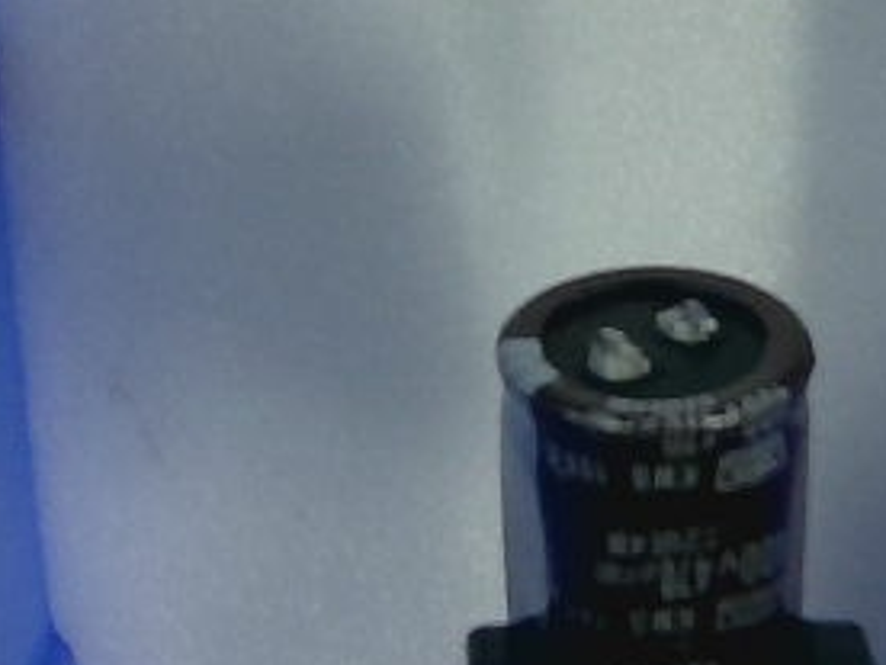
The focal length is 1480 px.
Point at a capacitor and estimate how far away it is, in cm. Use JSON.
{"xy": [656, 409], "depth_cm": 13.5}
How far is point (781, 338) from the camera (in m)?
0.145
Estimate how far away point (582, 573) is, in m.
0.140
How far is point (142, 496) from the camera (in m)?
0.240
